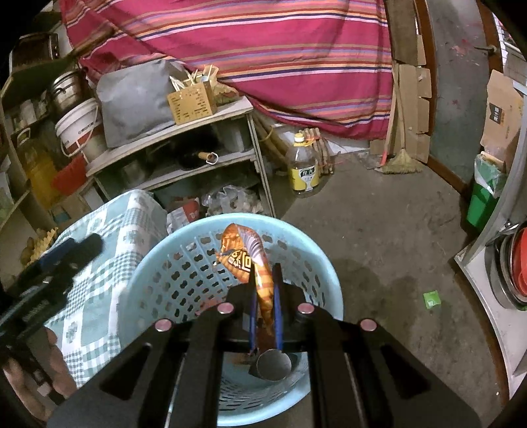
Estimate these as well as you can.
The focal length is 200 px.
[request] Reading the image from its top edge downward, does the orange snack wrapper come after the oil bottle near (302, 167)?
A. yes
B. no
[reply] A. yes
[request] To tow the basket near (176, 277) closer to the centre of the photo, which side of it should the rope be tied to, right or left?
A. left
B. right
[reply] B. right
